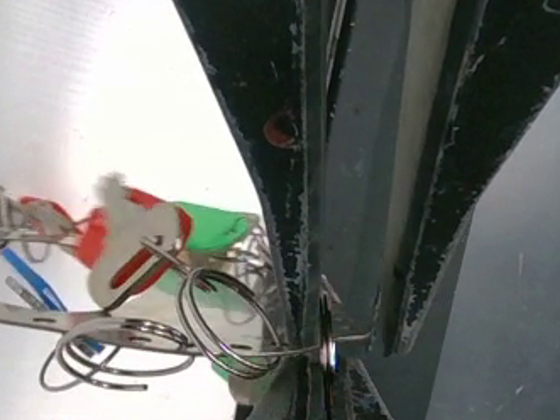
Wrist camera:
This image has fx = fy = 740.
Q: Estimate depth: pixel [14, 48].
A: 34.5 cm
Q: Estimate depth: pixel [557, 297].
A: 56.3 cm
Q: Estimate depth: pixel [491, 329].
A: 52.9 cm
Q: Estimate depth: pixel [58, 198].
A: 36.1 cm
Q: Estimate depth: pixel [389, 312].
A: 12.5 cm
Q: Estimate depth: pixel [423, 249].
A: 10.9 cm
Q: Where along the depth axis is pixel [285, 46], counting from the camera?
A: 8.8 cm
